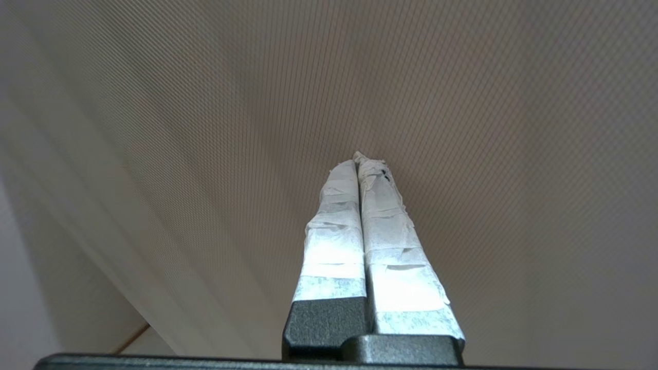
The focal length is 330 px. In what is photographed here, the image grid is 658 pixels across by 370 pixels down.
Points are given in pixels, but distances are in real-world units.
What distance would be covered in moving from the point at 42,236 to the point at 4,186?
0.548 ft

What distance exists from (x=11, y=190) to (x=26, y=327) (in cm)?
40.3

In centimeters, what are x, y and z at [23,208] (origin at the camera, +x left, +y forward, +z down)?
(84.0, 89.0, 5.8)

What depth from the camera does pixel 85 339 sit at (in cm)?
106.1

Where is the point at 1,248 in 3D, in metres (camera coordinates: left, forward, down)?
(0.875, 0.868, 0.163)

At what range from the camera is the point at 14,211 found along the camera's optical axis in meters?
0.875

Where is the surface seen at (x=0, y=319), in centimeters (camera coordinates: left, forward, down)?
(89.7, 89.0, 36.1)

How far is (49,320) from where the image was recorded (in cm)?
98.2

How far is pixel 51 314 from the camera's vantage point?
0.985 meters

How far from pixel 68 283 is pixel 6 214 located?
0.273 meters

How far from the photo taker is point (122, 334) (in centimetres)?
114.2

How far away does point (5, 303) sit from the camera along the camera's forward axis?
89.1 cm

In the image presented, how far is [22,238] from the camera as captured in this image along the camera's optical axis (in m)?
0.898

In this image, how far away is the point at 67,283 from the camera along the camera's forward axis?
100.6cm

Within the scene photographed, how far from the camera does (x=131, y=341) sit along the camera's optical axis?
3.821 feet
